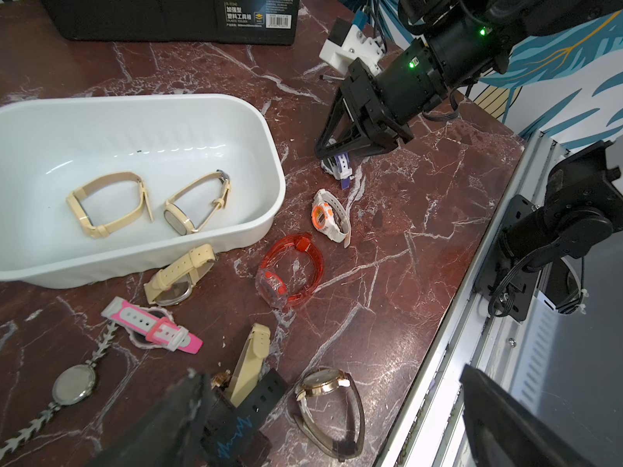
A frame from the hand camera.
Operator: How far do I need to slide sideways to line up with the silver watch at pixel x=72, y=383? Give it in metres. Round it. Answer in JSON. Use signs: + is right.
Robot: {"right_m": -0.21}
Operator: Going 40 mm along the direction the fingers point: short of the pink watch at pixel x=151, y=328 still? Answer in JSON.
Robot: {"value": true}
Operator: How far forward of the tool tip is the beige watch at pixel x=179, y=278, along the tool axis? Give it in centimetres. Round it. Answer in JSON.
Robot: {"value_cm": 13}
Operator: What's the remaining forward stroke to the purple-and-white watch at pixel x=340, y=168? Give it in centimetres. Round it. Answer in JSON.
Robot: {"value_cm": 29}
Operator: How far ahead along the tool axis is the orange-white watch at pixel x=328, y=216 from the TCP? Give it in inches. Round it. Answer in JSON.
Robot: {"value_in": 8}
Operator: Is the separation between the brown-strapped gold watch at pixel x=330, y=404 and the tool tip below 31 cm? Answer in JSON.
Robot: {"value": true}
